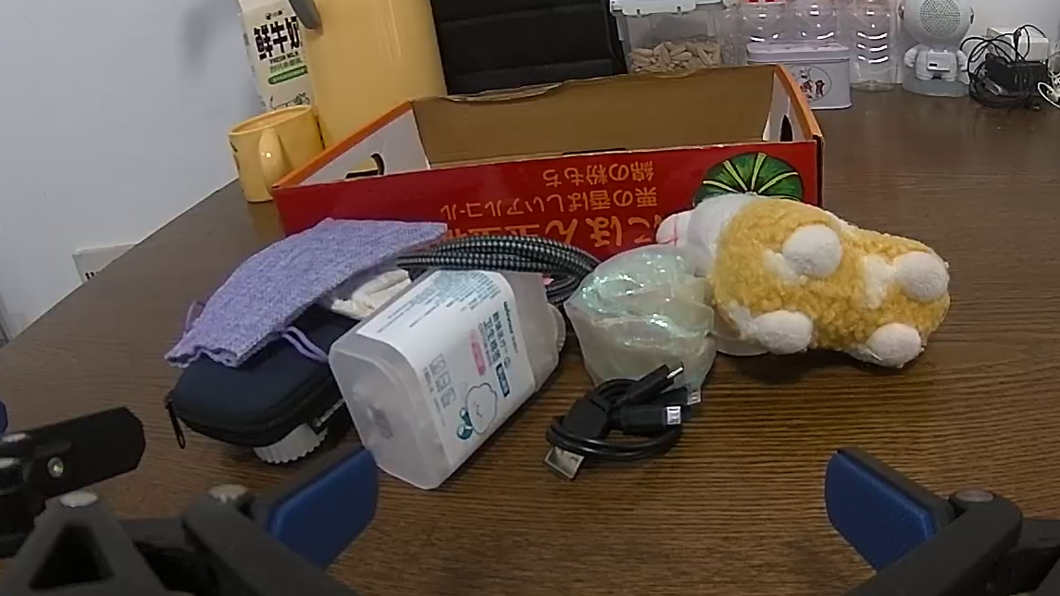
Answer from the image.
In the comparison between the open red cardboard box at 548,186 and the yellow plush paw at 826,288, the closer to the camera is the yellow plush paw.
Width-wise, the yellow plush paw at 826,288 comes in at 58 mm.
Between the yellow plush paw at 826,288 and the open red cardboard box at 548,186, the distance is 172 mm.
